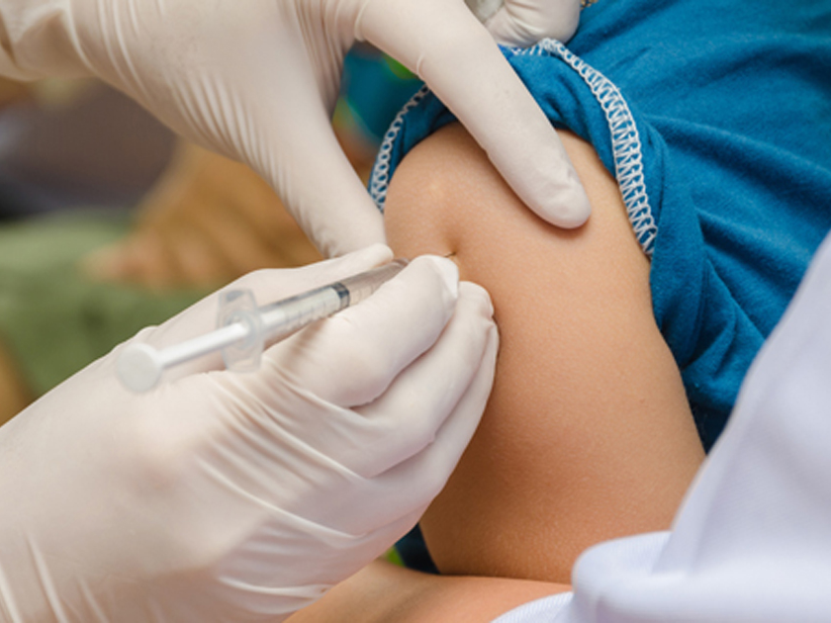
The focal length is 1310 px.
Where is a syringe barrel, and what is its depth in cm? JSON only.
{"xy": [322, 302], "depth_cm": 41.6}
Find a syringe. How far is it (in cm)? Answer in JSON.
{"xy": [250, 326], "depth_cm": 37.5}
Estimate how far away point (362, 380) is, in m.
0.420
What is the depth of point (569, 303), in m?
0.447
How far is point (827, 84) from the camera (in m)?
0.493
